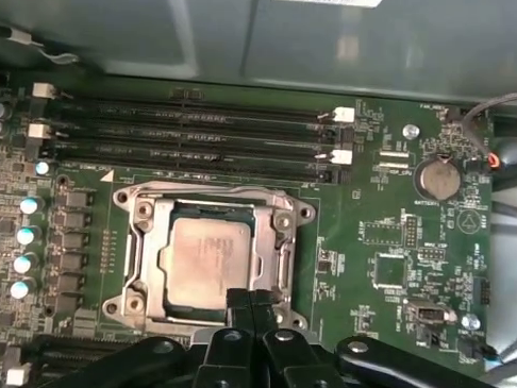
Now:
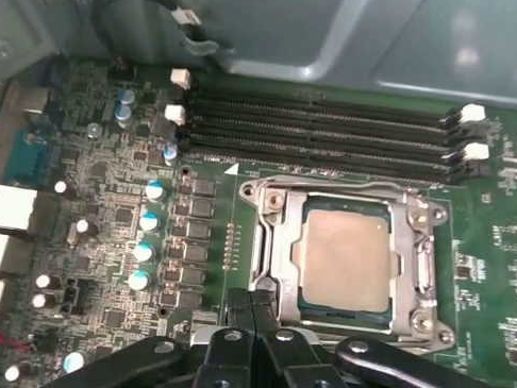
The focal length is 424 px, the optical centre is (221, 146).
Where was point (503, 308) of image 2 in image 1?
[357, 297]
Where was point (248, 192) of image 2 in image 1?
[122, 200]
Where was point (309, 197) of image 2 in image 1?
[177, 204]
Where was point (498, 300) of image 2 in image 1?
[353, 290]
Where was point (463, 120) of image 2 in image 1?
[336, 119]
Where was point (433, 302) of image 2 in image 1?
[288, 298]
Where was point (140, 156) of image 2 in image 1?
[19, 168]
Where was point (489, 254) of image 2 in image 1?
[352, 249]
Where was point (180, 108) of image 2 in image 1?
[42, 127]
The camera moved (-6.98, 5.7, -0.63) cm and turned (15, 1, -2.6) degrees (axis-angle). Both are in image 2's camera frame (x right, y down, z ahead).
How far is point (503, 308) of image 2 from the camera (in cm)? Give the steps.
Match in image 1: (357, 297)
Lens distortion: small
Without the rotation = (357, 297) rotated by (-15, -1, 2.6) degrees = (357, 444)
Disparity in x = 357 - 503 = -146 px
Pixels from centre = 357 - 221 = 136 px
Depth = (focal length × move right - pixels from centre × move ahead) / disparity = (424 × (-6.98) - 136 × (-0.63)) / (-146) = (-2959.52 - (-85.68)) / (-146) = -2873.84 / (-146) = 19.7 cm
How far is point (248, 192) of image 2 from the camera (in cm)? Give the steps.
Match in image 1: (122, 200)
Lens distortion: small
Without the rotation = (122, 200) rotated by (-15, -1, 2.6) degrees = (102, 315)
Disparity in x = 102 - 248 = -146 px
Pixels from centre = 102 - 221 = -119 px
Depth = (focal length × move right - pixels from centre × move ahead) / disparity = (424 × (-6.98) - (-119) × (-0.63)) / (-146) = (-2959.52 - 74.97) / (-146) = -3034.49 / (-146) = 20.8 cm
